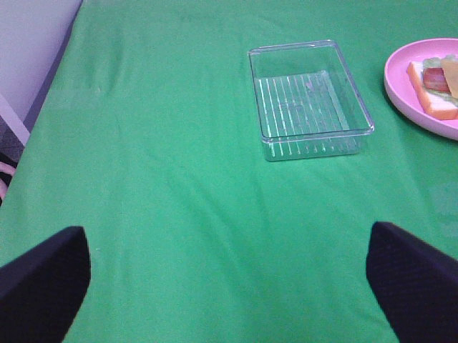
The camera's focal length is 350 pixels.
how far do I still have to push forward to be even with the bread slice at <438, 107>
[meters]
0.348 m
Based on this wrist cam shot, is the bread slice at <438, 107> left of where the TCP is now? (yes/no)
No
